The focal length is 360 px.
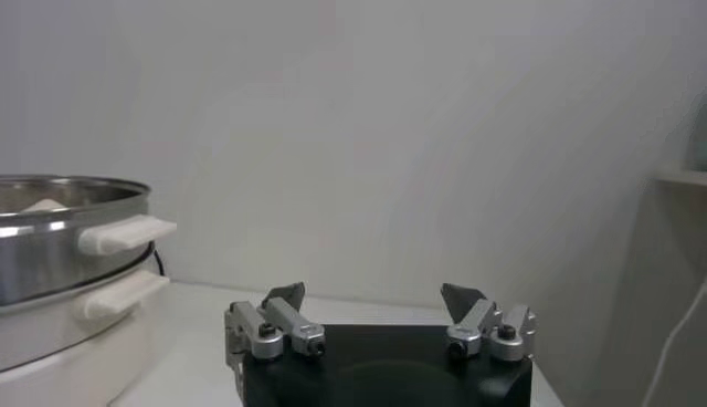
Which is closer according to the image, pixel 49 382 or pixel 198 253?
pixel 49 382

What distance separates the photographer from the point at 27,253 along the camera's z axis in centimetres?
28.3

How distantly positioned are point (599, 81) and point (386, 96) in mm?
337

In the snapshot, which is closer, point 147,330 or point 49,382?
point 49,382

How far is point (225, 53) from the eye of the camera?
0.635m

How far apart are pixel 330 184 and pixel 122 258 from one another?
35.8cm

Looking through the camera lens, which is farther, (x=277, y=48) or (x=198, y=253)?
(x=198, y=253)

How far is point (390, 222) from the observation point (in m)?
0.644

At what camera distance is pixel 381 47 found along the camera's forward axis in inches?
23.45

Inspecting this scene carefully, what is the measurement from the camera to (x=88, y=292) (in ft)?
1.047

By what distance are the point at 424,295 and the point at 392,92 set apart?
0.363m

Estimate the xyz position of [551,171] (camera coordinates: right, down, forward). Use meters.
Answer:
(0.323, -0.055, 0.599)

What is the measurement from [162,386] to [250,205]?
1.093ft

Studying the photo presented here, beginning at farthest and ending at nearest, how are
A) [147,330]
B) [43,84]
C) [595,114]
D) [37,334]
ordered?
[43,84], [595,114], [147,330], [37,334]

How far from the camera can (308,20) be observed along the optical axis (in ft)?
2.014

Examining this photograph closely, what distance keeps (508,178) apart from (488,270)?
0.164 meters

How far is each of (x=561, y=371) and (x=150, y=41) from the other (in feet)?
3.139

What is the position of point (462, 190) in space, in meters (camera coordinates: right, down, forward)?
(0.179, -0.025, 0.620)

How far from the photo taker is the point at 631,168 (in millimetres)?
584

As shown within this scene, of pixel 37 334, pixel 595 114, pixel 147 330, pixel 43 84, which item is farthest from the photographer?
pixel 43 84

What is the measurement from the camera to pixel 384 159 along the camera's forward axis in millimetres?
627

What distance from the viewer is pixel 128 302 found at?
33.0 cm

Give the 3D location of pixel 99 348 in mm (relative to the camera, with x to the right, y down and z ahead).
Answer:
(-245, 137, 341)
